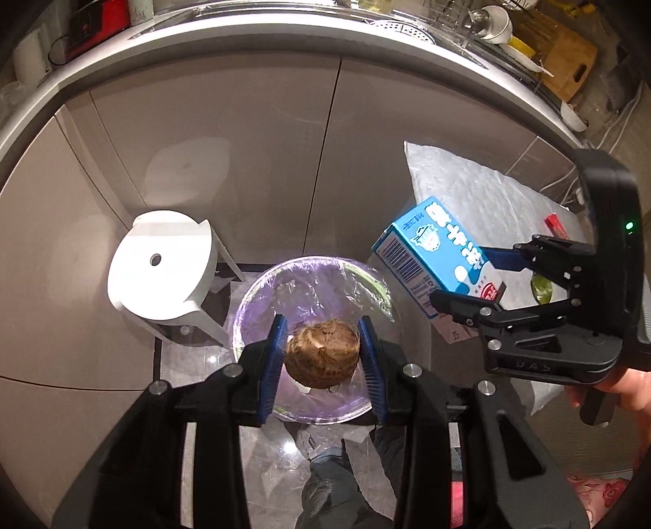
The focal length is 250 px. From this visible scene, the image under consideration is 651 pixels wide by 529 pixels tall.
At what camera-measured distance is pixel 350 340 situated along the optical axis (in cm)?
10.9

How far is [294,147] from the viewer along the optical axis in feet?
1.420

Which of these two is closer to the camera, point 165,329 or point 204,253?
point 204,253

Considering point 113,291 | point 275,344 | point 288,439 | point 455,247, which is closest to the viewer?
point 275,344

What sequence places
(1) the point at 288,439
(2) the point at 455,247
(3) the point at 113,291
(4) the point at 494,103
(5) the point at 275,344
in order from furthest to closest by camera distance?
(1) the point at 288,439
(3) the point at 113,291
(4) the point at 494,103
(2) the point at 455,247
(5) the point at 275,344

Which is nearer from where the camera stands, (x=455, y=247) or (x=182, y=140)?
(x=455, y=247)

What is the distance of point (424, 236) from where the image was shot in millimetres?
170

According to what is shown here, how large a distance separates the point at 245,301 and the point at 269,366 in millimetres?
300

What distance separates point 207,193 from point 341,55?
0.415m

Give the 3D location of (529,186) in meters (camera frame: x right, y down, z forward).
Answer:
(0.571, -0.215, 0.482)

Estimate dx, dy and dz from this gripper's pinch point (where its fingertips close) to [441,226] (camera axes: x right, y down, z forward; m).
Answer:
(0.094, -0.065, 0.048)

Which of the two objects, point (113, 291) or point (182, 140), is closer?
point (182, 140)

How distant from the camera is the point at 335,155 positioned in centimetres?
45.6

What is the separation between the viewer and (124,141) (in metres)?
0.339

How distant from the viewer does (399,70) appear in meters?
0.283

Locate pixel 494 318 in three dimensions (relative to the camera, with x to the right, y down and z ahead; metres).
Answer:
(0.097, 0.030, 0.114)

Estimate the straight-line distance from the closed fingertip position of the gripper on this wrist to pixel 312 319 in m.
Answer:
0.318

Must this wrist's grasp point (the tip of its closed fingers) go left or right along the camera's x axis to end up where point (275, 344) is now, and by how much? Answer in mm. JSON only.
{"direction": "left", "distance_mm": 19}

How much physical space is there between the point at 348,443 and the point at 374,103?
3.291ft

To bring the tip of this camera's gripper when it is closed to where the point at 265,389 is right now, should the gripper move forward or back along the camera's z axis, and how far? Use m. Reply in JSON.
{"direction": "back", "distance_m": 0.054}

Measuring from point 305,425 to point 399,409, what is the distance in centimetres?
86.1

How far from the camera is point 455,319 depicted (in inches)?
5.70

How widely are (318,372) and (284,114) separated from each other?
400 millimetres

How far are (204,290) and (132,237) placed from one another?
25.3 centimetres

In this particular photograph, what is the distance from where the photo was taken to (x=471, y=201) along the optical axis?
0.317 m

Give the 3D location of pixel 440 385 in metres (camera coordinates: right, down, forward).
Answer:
(0.040, 0.040, 0.070)

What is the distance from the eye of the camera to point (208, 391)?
0.219 feet
